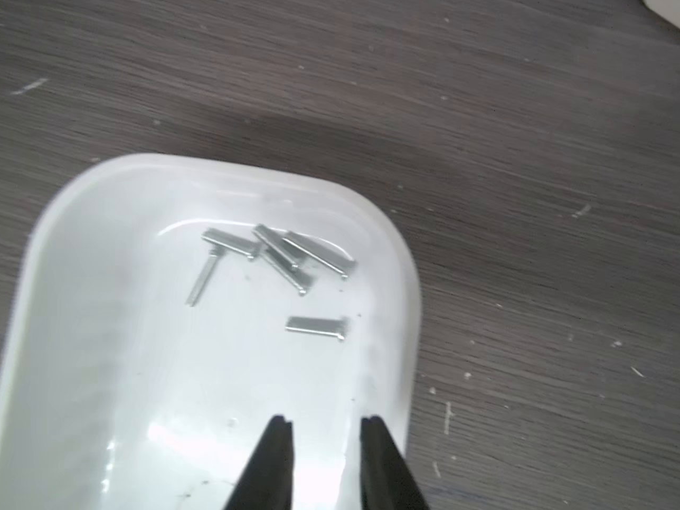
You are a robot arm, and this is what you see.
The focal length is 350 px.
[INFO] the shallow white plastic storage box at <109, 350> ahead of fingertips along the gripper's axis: 3 inches
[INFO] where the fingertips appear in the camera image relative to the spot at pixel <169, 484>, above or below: above
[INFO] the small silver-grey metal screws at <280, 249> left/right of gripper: left
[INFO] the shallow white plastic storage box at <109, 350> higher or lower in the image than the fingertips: higher
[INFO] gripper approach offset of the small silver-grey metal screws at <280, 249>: 4 inches
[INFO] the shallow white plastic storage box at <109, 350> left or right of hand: left
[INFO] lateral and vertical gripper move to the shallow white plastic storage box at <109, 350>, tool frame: 5 inches left, 2 inches down
